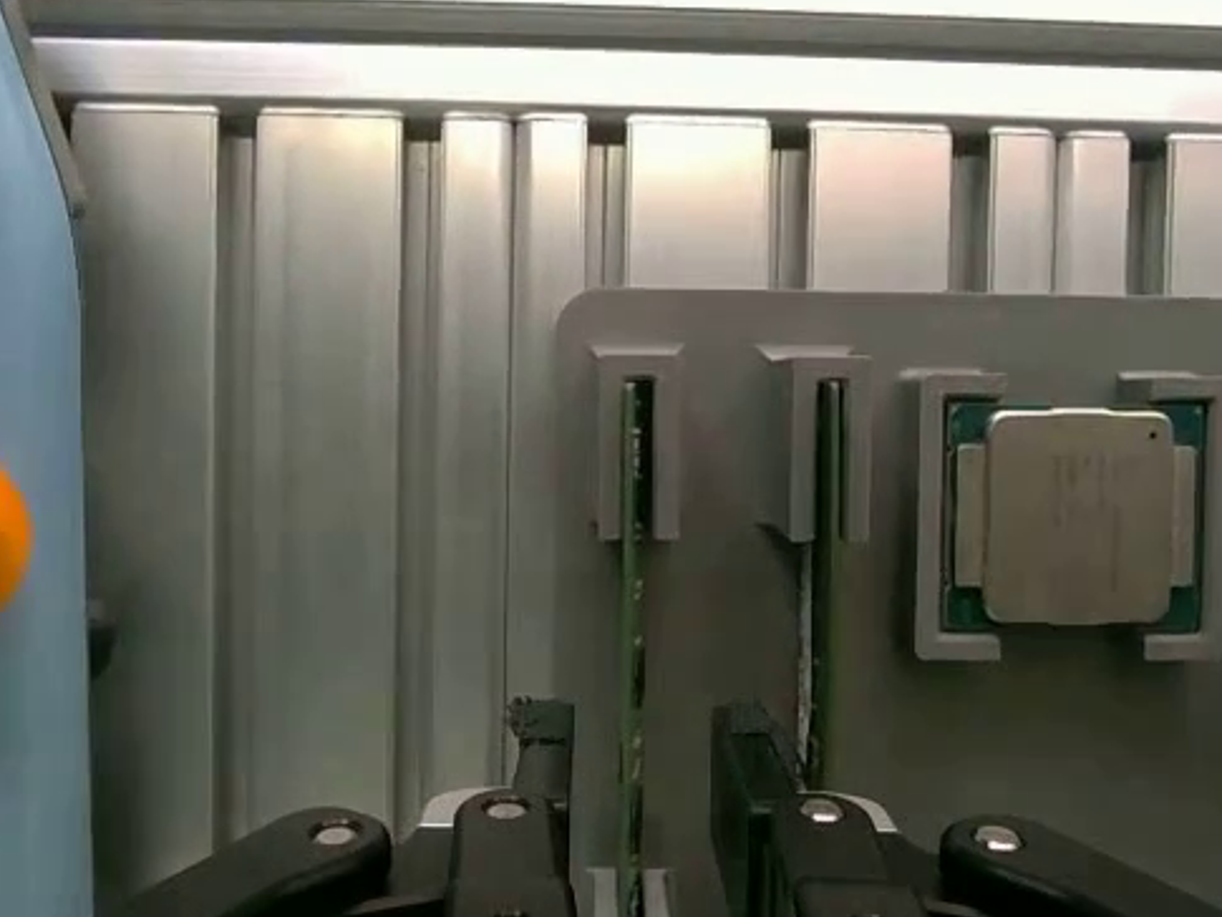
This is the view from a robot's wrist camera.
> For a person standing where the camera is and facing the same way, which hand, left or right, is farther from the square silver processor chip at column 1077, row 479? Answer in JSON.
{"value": "left"}
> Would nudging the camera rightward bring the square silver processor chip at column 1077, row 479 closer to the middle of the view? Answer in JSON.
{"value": "yes"}
